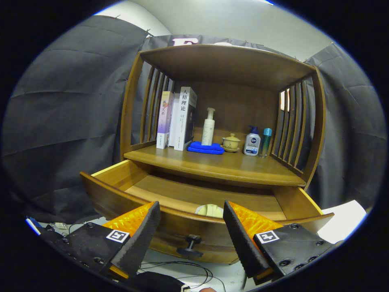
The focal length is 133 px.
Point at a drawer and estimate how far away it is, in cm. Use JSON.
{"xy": [115, 205], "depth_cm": 17.3}
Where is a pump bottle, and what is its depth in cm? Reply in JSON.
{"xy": [209, 128], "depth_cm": 53.4}
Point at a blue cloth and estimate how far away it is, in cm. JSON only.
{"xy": [205, 147], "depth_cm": 48.9}
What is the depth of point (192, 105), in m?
0.504
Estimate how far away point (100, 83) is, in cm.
64.1
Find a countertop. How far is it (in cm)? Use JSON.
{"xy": [216, 164], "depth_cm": 36.7}
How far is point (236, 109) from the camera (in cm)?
58.8
